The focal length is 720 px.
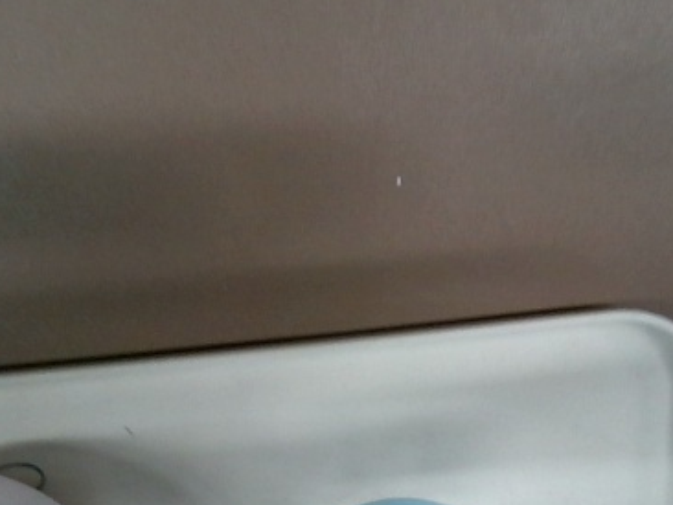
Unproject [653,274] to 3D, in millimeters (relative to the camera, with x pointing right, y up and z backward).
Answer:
(99, -7, -218)

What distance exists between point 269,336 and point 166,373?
3.4 cm

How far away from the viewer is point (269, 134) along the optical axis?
0.21 m

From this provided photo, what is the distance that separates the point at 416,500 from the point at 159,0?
171 millimetres

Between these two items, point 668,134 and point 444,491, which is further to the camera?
point 444,491

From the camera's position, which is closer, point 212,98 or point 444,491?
point 212,98

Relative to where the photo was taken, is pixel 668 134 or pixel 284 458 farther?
pixel 284 458

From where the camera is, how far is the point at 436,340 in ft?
0.72

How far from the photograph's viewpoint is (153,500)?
0.760 feet

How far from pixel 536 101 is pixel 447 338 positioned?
74 mm

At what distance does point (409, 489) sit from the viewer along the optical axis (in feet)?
0.76

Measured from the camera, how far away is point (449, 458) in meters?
0.23

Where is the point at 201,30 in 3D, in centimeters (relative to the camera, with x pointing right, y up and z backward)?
(-3.6, 6.0, -20.2)

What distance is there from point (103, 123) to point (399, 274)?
95 mm

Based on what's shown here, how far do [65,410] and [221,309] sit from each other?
60 mm

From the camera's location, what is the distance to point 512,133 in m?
0.21

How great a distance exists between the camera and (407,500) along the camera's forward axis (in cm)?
23.2

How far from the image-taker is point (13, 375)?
0.725 feet

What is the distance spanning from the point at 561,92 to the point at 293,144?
7.8 cm

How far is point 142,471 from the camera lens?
22.9 centimetres

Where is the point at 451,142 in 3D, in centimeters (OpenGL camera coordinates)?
(3.3, 3.1, -20.9)
